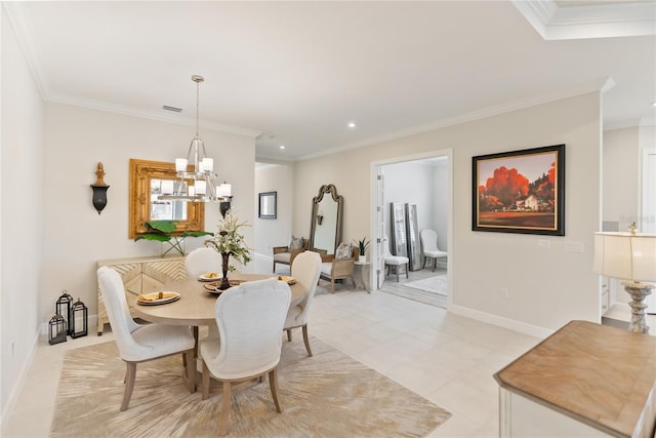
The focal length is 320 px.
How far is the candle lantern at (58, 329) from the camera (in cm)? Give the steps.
Endpoints: (56, 314), (58, 343)
Real size ≈ 31.5 cm
Size in the image = sqrt((58 - 56)^2 + (343 - 314)^2) = 29 px
Distance = focal length * real size / size in the image = 320 * 31.5 / 29 = 347.6 cm
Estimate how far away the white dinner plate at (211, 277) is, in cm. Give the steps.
Endpoints: (197, 279), (221, 275)
Real size ≈ 23.4 cm
Size in the image = sqrt((221 - 197)^2 + (279 - 275)^2) = 24 px
Distance = focal length * real size / size in the image = 320 * 23.4 / 24 = 312.0 cm
